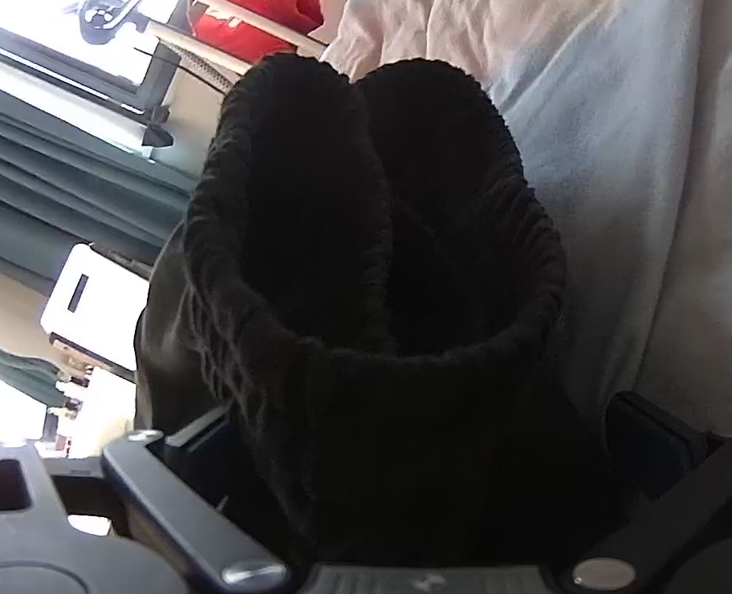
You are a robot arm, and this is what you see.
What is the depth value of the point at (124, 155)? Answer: 177.6 centimeters
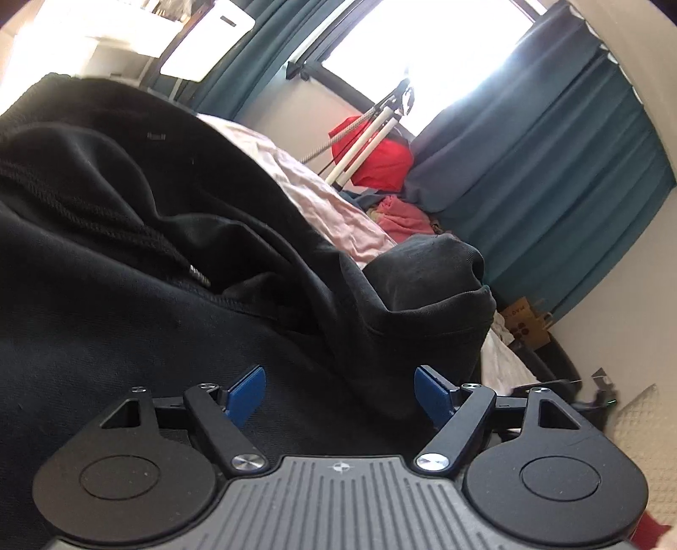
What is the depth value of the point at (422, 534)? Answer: 4.1 centimeters
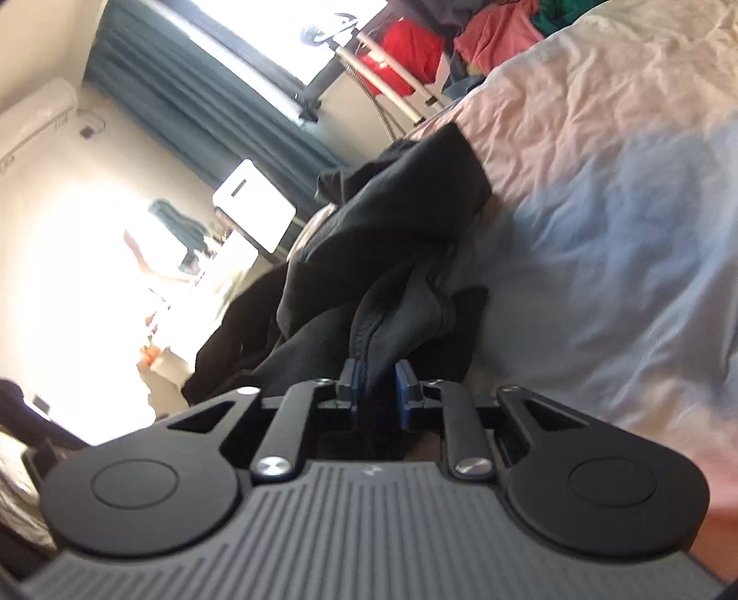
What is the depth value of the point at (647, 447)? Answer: 5.0 centimeters
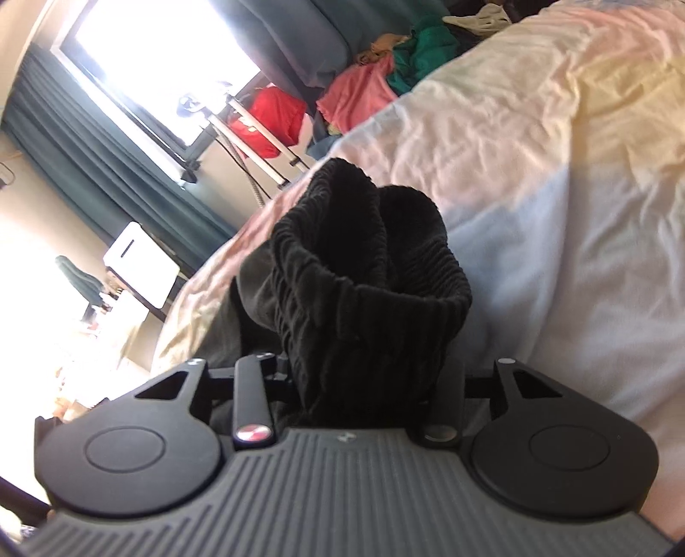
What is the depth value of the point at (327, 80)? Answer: 131.2 centimeters
